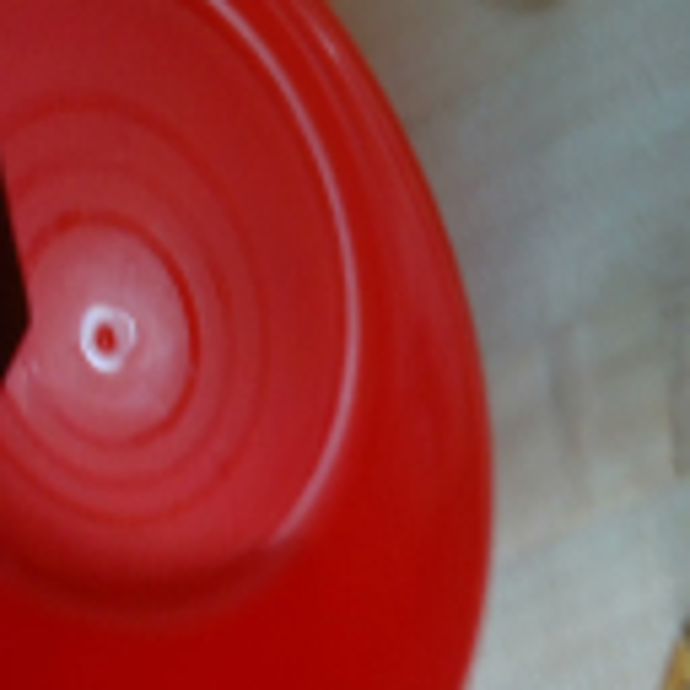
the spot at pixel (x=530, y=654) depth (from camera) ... 0.160 metres
